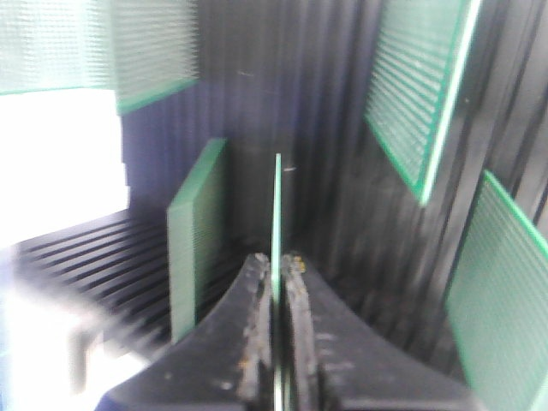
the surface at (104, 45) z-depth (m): 0.137
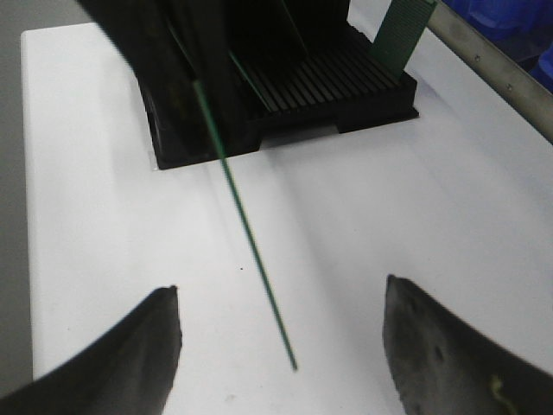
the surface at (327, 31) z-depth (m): 0.492
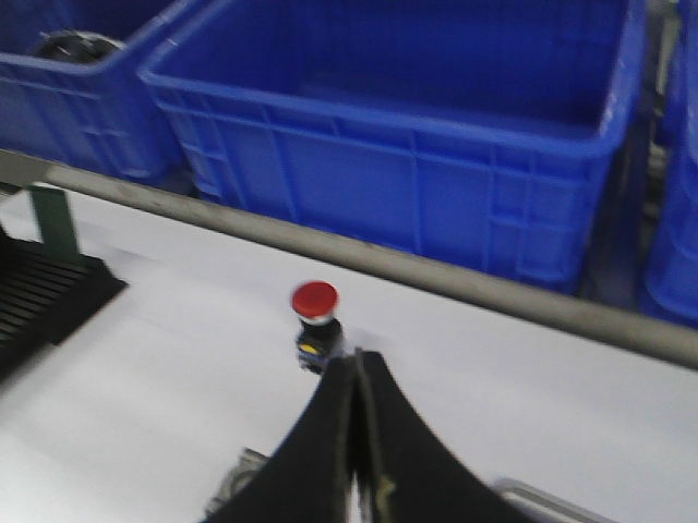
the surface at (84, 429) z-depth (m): 0.425
